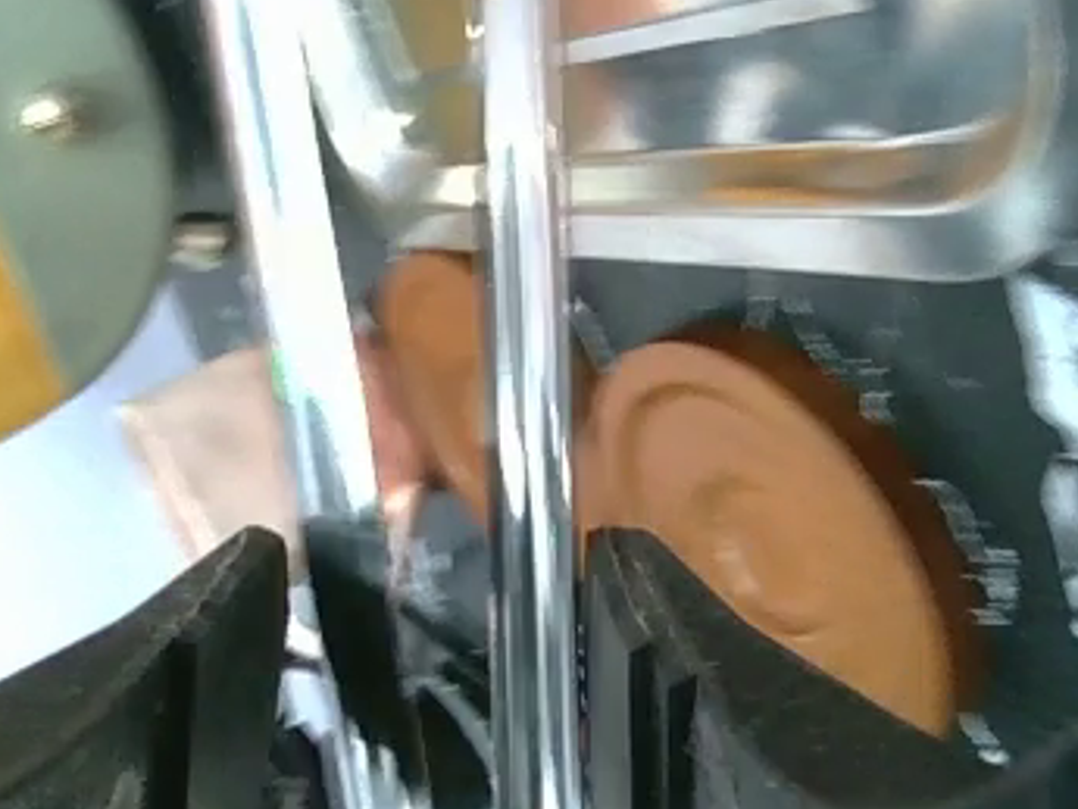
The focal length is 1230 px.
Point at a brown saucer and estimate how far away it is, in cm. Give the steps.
Position in the image: (742, 454)
Opposite edges: (614, 369), (976, 637)
Size in the image = √((976 − 614)² + (637 − 369)²) = 450 px
Physical size ≈ 9.8 cm
Depth = focal length × physical size / size in the image = 1230 × 9.8 / 450 = 26.8 cm
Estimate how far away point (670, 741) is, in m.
0.087
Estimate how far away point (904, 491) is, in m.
0.231
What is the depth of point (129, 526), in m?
0.750
